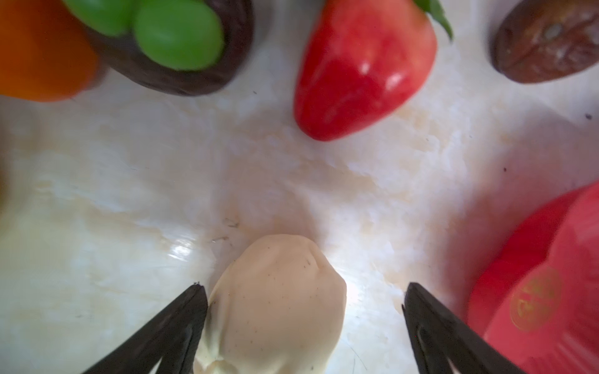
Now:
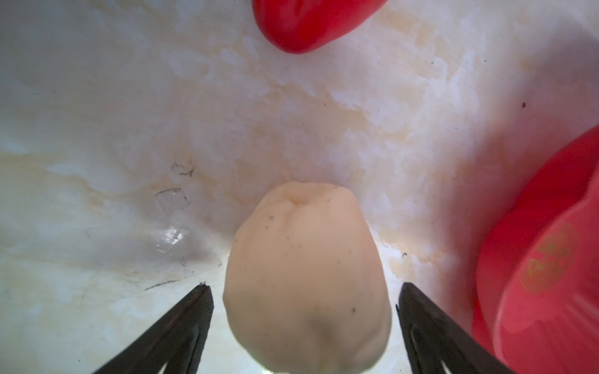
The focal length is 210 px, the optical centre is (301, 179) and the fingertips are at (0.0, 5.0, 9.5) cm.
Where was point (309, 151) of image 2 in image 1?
[328, 208]
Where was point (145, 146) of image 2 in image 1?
[205, 205]
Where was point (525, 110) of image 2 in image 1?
[506, 174]
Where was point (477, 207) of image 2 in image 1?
[468, 253]
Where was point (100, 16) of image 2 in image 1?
[185, 116]
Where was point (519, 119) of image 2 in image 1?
[502, 181]
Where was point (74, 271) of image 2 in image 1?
[142, 301]
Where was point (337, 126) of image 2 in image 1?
[351, 189]
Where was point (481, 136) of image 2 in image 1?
[469, 195]
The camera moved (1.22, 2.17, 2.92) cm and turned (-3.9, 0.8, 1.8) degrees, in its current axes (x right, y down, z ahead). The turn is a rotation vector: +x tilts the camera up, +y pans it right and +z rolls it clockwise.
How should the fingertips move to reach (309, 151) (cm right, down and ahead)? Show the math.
Same point in image 1: (328, 208)
Lens distortion: small, but non-square pixels can throw off triangulation
Depth ≈ 11.1 cm
Right of the camera = (x − centre x) × depth / focal length = (309 − 301) × 11.1 / 210 = 0.4 cm
Down from the camera = (y − centre y) × depth / focal length = (151 − 179) × 11.1 / 210 = -1.5 cm
Offset = (right, down, depth) − fingertips = (0.4, -1.5, 11.1) − (0.0, 5.0, 9.5) = (0.4, -6.5, 1.6) cm
Is that point where the fingertips would close? no
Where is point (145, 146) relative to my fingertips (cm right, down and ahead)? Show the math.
Same point in image 1: (205, 205)
Lens distortion: small
With the camera's turn undone = (205, 205) rotated by (3.9, -0.8, -1.8) degrees = (203, 194)
Parallax in x = 203 − 145 = 58 px
Pixels from centre = 203 − 301 = -98 px
Depth = (focal length × move right − pixels from centre × move ahead) / parallax = (210 × 1.22 − (-98) × 2.92) / 58 = (256.2 − (-286.16)) / 58 = 542.36 / 58 = 9.4 cm
Right of the camera = (x − centre x) × depth / focal length = (145 − 301) × 9.4 / 210 = -7.0 cm
Down from the camera = (y − centre y) × depth / focal length = (146 − 179) × 9.4 / 210 = -1.5 cm
Offset = (right, down, depth) − fingertips = (-7.0, -1.5, 9.4) − (0.0, 5.0, 9.5) = (-7.0, -6.5, -0.1) cm
Is that point where the fingertips would close? no
